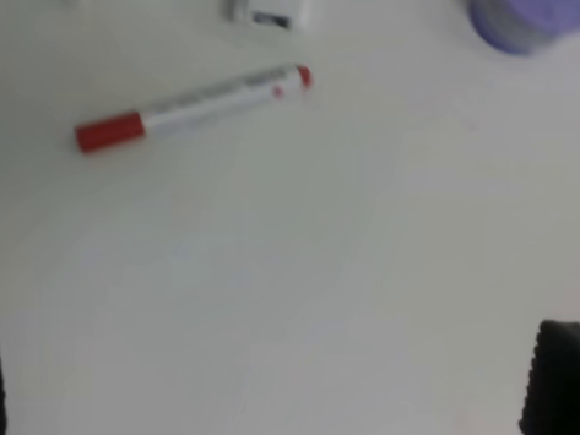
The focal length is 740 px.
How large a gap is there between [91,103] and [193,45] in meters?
0.069

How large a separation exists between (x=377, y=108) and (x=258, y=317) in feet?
0.467

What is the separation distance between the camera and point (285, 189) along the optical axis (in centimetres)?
41.5

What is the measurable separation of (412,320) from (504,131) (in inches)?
5.03

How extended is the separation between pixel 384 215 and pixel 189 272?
115 millimetres

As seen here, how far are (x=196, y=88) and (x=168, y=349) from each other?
5.84 inches

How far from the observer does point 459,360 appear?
406 mm

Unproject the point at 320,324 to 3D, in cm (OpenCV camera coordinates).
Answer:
(1.6, 5.7, 39.9)

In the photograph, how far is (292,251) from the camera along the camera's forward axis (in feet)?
1.335

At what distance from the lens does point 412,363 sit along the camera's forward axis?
0.402m

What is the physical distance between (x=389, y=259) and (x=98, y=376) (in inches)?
6.60

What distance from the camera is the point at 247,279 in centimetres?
39.9

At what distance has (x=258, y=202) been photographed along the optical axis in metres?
0.411

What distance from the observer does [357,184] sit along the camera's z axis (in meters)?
0.423

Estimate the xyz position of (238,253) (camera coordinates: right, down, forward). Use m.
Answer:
(-0.028, 0.019, 0.401)

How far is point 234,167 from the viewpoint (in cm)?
41.4

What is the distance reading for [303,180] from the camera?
0.418m

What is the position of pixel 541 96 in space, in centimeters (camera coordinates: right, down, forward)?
(15.1, -7.3, 45.5)
